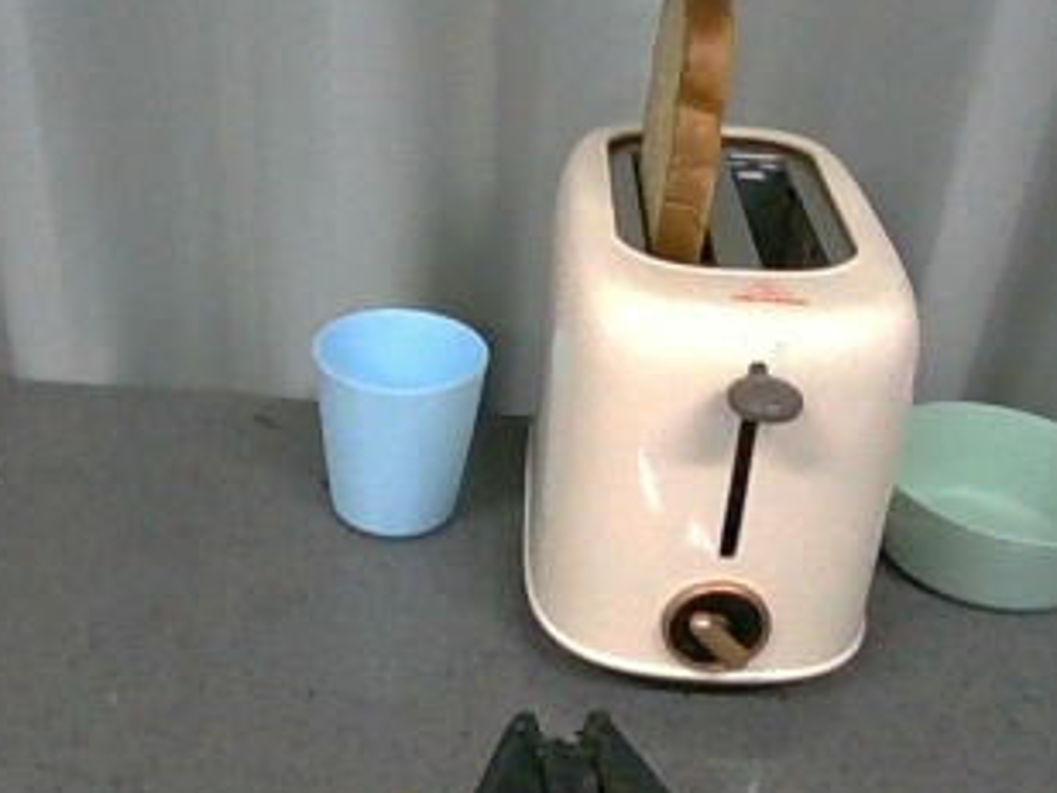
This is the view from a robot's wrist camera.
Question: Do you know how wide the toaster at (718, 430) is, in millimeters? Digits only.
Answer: 127

